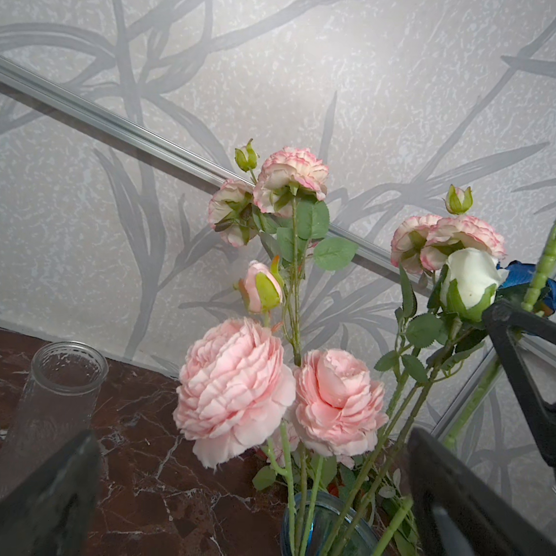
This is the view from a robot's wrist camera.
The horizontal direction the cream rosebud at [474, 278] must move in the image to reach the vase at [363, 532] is left.
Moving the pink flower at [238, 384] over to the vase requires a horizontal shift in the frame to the right.
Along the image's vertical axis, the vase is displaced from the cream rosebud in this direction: down.
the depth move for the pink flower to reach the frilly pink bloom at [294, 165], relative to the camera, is farther
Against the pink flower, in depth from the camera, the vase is farther.
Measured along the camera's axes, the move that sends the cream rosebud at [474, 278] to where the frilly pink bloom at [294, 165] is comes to 150 millimeters left, 98 millimeters up and 31 millimeters forward.
